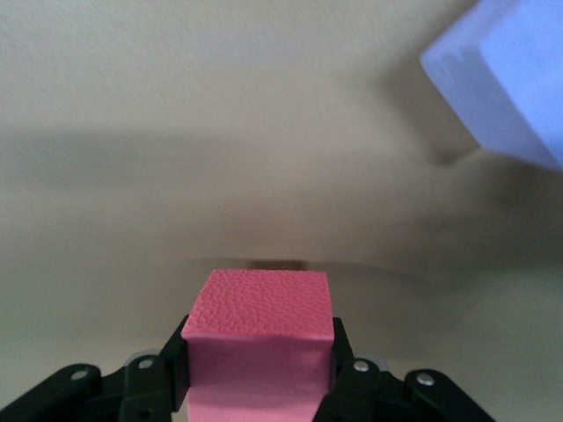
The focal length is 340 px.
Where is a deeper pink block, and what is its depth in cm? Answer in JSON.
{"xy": [259, 333], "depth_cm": 13.0}
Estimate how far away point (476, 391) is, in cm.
23.9
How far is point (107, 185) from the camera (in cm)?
19.2
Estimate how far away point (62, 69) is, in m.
0.171
